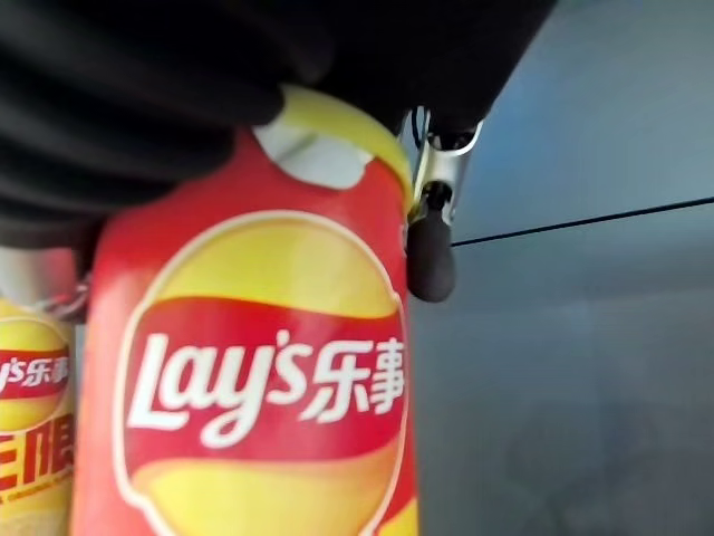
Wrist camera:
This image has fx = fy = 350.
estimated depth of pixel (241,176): 6 cm.
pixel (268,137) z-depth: 6 cm.
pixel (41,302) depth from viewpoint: 7 cm.
